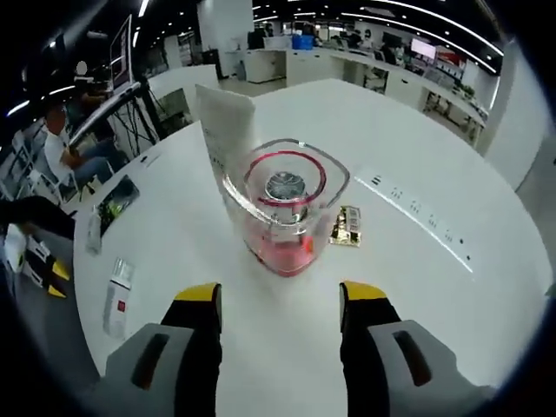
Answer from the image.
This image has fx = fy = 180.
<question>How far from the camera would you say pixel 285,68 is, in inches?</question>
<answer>Roughly 115.4 in.</answer>
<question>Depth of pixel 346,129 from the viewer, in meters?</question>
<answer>Maybe 0.387 m.</answer>
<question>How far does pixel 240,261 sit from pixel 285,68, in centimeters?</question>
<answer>roughly 391.1 cm</answer>
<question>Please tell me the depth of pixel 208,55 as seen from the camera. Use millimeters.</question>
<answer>2975 mm from the camera.</answer>
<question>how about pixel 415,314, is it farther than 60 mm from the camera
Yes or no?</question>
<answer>Yes</answer>
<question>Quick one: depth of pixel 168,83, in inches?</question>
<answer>It's about 50.0 in away.</answer>
